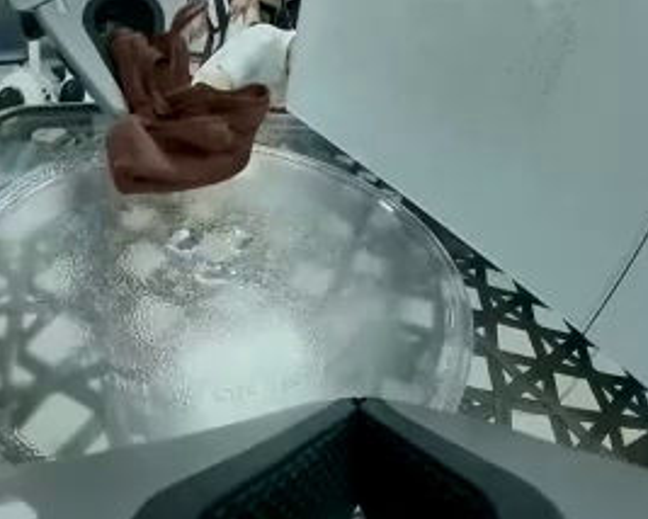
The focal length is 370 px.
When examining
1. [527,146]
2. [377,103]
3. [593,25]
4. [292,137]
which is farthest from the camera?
[292,137]

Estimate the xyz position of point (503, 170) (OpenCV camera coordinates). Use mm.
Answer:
(91, -44, 168)

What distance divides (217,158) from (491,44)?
0.581 ft

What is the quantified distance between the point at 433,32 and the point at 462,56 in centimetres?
2.9

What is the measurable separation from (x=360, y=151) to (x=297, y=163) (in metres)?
0.053

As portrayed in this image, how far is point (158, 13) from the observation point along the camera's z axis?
0.682 ft

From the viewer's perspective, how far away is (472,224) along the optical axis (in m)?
0.192

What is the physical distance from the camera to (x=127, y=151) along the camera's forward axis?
199 mm

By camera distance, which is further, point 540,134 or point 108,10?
point 108,10

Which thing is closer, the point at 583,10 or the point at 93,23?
the point at 583,10

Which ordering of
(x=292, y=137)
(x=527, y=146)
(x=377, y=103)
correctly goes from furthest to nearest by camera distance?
(x=292, y=137) → (x=377, y=103) → (x=527, y=146)

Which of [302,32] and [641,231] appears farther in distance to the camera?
[302,32]

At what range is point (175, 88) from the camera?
213 mm

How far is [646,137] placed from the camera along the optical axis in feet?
0.340

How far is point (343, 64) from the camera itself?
26.8cm

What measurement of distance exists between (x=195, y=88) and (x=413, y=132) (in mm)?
143

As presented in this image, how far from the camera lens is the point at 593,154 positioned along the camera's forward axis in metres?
0.125

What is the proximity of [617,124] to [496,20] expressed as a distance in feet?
0.274

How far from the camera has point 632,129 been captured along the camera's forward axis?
108 millimetres

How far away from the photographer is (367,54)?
0.241 meters

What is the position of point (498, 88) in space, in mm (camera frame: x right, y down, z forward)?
(88, -86, 159)

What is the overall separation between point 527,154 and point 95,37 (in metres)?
0.264

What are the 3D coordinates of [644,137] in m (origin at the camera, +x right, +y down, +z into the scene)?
(0.123, -0.045, 0.105)
